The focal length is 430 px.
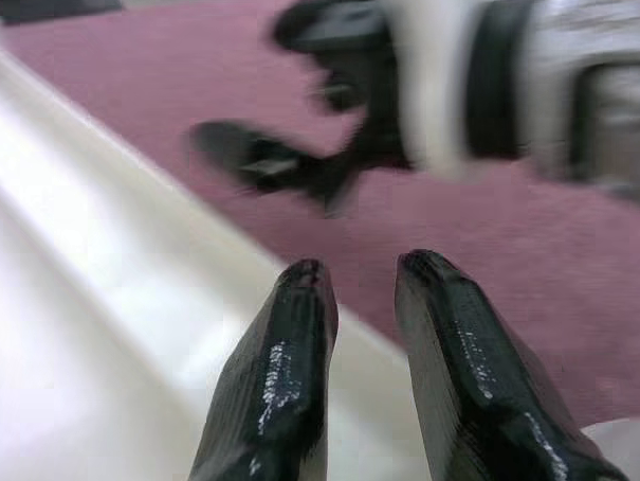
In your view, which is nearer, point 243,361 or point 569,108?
point 243,361

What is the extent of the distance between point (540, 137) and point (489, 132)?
0.01 m

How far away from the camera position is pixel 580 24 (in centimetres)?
10.2

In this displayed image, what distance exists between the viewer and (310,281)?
81 millimetres

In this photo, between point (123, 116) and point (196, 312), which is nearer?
point (196, 312)

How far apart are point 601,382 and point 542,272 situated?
0.07 meters

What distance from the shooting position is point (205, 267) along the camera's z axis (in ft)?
0.70

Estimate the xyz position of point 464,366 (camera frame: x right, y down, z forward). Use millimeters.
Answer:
(21, 18, 61)

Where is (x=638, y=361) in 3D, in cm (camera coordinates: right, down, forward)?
(15.8, 6.0, 21.0)

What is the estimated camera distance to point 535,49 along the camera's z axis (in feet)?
0.35

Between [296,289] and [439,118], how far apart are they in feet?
0.24

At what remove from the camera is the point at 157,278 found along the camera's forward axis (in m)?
0.22

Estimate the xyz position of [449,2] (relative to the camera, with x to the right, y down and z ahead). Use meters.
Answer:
(0.034, -0.062, 0.110)

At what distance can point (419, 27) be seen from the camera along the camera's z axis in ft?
0.37

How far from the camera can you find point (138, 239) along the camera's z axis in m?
0.23

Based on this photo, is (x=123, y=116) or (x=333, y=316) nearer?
(x=333, y=316)

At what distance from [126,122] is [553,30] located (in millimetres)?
329

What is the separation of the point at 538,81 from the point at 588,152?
0.02 m

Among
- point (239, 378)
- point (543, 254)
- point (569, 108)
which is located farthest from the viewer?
point (543, 254)

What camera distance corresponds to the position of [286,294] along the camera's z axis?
0.08m

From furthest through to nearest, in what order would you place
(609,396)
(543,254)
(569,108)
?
(543,254) > (609,396) > (569,108)

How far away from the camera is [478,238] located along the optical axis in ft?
0.91
